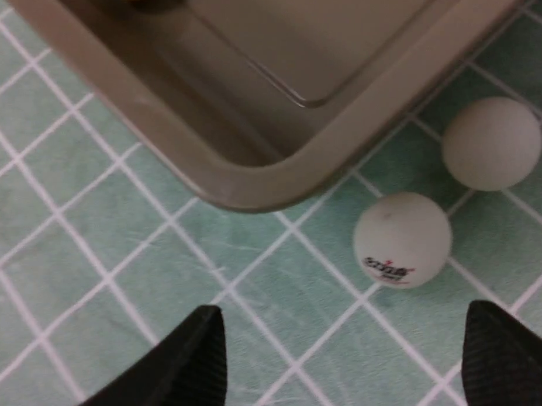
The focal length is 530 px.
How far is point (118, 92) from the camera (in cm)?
15.8
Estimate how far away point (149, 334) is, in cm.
21.0
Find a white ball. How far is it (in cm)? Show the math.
Position in the image: (492, 139)
Opposite edges: (457, 180), (528, 109)
Apparent span = sqrt((528 - 457)^2 + (180 - 109)^2) = 100 px
Real span: about 3.6 cm
Depth = focal length * real span / apparent span = 530 * 3.6 / 100 = 19.1 cm
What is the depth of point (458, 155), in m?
0.192
